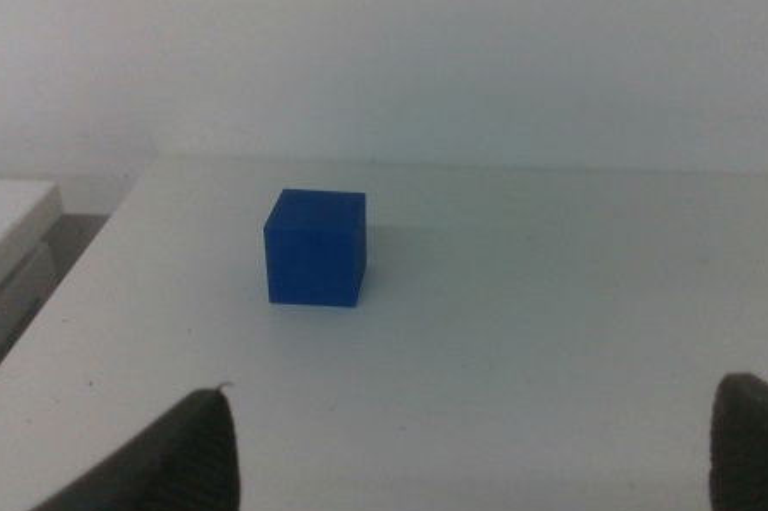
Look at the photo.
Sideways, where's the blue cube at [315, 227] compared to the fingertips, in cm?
7.7 cm left
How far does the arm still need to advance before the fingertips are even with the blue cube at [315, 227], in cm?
roughly 30.7 cm
